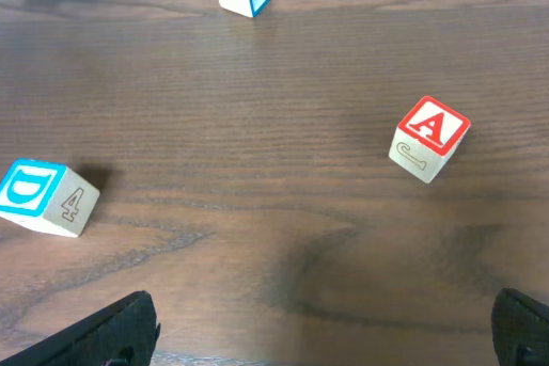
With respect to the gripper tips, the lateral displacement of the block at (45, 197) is 5.3 inches left.
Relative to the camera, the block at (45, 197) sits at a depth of 6.6 inches.
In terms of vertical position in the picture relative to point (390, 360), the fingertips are further up.
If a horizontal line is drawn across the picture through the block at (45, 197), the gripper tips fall below it.
